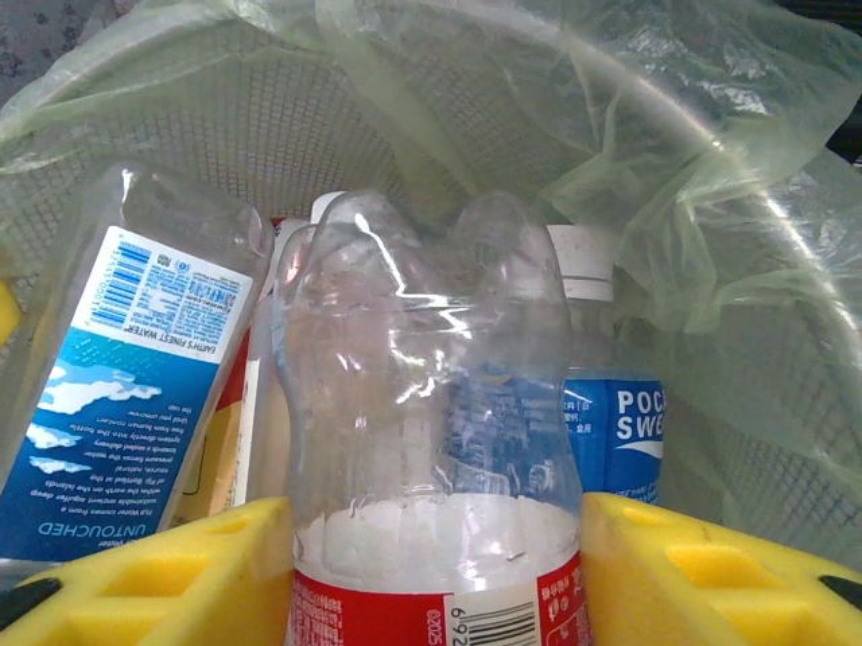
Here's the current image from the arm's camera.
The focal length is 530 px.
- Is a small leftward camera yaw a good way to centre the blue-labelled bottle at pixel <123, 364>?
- Yes
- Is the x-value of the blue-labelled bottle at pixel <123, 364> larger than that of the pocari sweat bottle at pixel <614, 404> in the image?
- No
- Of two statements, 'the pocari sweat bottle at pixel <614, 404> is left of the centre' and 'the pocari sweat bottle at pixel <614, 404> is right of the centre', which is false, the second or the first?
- The first
